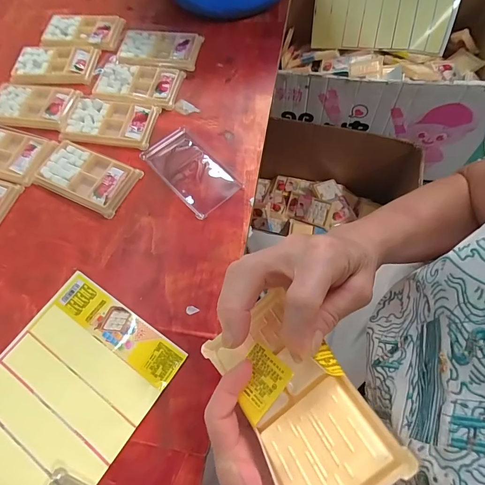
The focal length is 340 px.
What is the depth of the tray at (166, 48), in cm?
56.6
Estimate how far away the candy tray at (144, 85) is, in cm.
53.3
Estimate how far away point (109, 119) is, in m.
0.50
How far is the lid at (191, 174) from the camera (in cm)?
46.4
